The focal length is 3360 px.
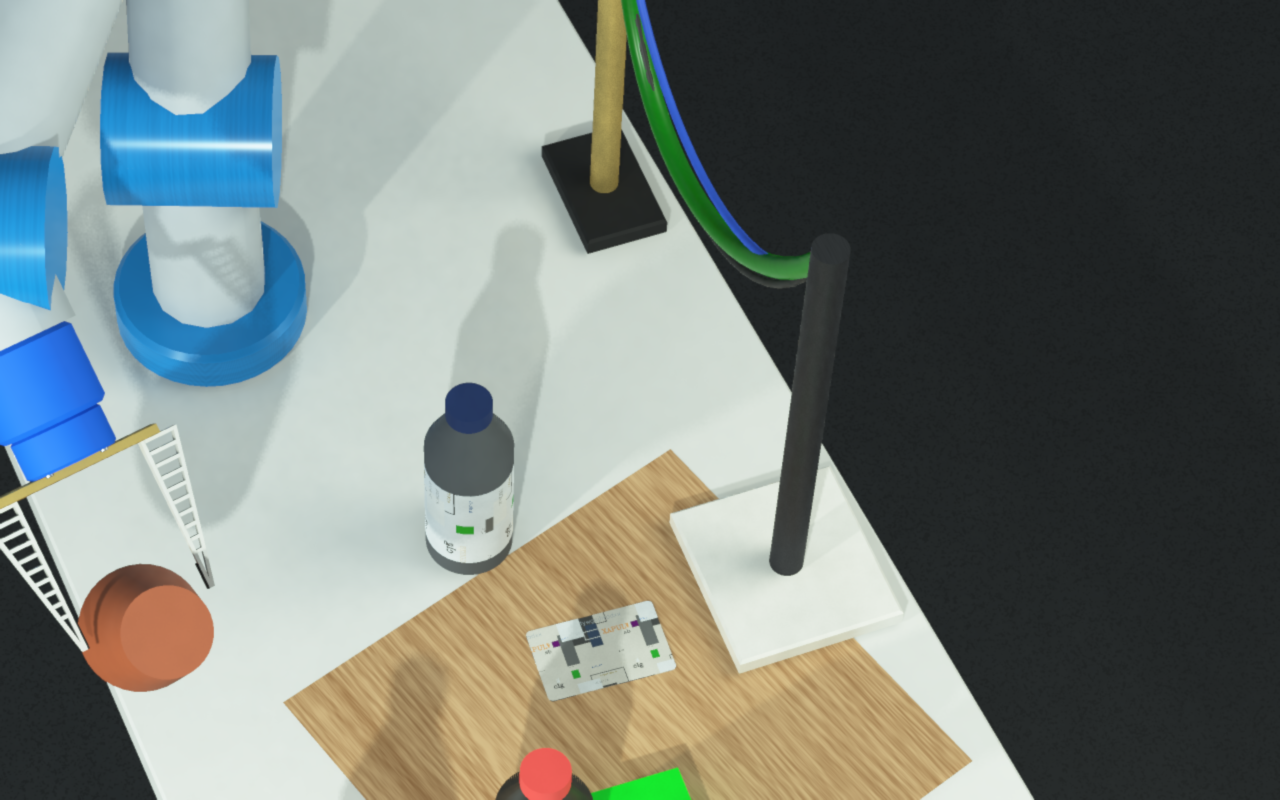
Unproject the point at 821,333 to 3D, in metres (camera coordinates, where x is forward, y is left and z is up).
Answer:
(1.973, -0.106, 0.039)

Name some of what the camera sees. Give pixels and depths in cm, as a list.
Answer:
- cup (145, 628): 187.3 cm

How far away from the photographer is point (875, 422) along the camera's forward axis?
126.15 inches

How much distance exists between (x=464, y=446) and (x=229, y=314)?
245 millimetres

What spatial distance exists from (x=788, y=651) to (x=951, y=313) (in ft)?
3.820

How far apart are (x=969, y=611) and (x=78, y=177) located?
105.6cm

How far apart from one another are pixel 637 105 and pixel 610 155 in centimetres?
109.1

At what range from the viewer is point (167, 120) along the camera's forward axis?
2104 millimetres

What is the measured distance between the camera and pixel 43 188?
73.04 inches

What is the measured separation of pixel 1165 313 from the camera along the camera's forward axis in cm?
329.3

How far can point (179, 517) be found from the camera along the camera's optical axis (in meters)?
1.923

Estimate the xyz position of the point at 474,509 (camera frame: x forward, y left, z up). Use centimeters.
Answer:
(213.6, 10.5, -7.0)

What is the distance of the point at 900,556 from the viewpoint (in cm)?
311.8

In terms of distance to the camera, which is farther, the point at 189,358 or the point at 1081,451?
the point at 1081,451

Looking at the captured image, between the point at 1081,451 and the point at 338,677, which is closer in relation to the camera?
the point at 338,677

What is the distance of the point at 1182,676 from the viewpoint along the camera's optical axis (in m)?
3.056

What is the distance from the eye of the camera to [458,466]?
6.910 ft

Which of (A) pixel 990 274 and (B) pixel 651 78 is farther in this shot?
(A) pixel 990 274
